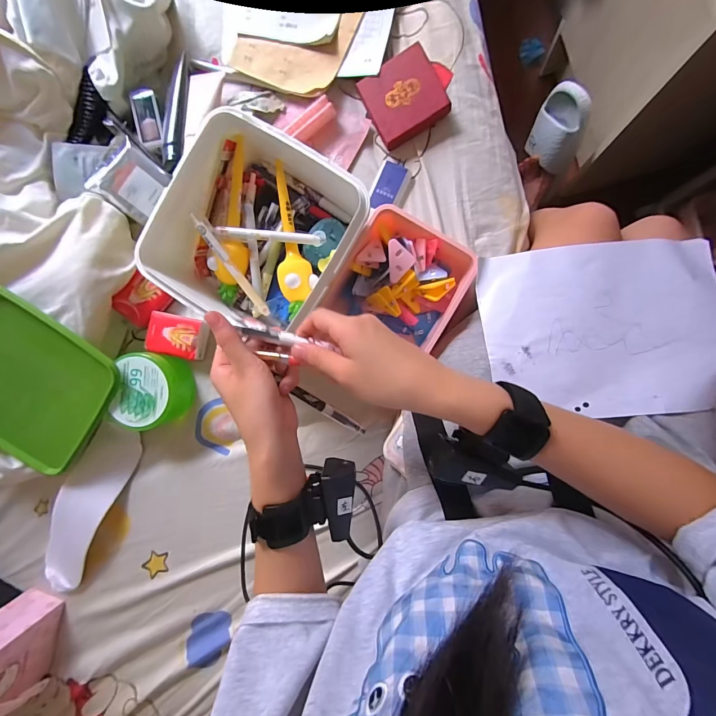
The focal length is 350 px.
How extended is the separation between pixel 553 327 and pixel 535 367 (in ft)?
0.16

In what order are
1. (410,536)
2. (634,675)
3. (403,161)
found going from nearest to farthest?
(634,675), (410,536), (403,161)

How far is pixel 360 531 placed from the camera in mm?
483

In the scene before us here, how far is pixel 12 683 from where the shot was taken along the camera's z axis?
18.63 inches

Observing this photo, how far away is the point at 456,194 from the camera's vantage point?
0.45 metres

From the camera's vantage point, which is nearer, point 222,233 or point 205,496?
point 222,233

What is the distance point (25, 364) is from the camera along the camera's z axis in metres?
0.43

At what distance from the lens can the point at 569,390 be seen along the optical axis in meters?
0.37

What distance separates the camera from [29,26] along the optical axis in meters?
0.43

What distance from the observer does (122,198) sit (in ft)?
1.53

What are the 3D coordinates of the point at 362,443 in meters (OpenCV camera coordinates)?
(0.007, 0.117, 0.484)

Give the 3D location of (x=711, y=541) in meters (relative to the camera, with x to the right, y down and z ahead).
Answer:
(0.218, 0.113, 0.217)

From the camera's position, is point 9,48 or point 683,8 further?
point 683,8

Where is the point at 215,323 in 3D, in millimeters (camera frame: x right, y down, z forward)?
(-118, -28, 291)

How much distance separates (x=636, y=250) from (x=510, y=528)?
0.34 meters

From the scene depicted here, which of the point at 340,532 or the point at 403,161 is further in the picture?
the point at 403,161

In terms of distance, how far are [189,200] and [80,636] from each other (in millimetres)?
632

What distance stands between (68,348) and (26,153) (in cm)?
26.9

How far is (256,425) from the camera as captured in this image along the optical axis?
280mm

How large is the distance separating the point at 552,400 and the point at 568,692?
255 mm

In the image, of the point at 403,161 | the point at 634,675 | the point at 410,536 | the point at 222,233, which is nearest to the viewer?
the point at 634,675

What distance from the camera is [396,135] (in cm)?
43.9

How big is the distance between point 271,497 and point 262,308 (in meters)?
0.23
